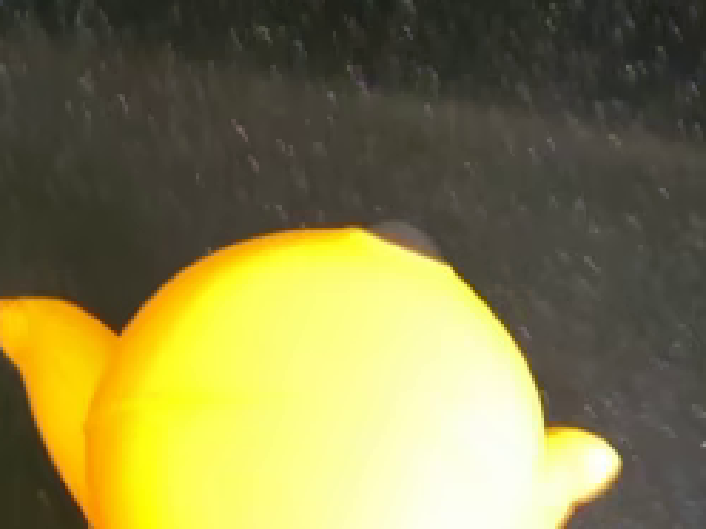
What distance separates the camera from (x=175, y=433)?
7.4cm

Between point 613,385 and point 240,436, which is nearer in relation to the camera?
point 240,436

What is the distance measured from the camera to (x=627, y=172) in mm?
238

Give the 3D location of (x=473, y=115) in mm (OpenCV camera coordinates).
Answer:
(29, -36, 238)

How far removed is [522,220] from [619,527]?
75mm

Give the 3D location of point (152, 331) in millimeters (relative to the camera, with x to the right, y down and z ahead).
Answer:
(-17, 6, 78)

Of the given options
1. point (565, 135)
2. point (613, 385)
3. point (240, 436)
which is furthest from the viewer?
point (565, 135)

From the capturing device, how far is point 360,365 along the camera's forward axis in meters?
0.08

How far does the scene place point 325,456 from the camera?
73 millimetres

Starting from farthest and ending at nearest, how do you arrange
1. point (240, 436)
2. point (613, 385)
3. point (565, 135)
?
point (565, 135), point (613, 385), point (240, 436)

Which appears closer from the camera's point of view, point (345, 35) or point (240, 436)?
point (240, 436)

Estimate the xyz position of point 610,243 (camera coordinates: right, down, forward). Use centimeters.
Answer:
(6.1, -0.4, 23.1)

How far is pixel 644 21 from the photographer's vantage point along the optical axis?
0.25 m

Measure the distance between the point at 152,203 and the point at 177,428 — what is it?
0.15m

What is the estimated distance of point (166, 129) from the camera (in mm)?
227

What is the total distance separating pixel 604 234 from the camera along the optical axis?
0.761 feet

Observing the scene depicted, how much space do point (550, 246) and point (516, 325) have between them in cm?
2.2

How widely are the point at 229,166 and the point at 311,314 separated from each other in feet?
0.50

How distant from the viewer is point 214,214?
0.22 meters

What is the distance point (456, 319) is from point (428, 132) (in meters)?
0.16

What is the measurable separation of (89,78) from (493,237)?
0.350 feet

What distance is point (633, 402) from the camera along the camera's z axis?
219mm

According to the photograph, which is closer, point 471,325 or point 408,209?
point 471,325
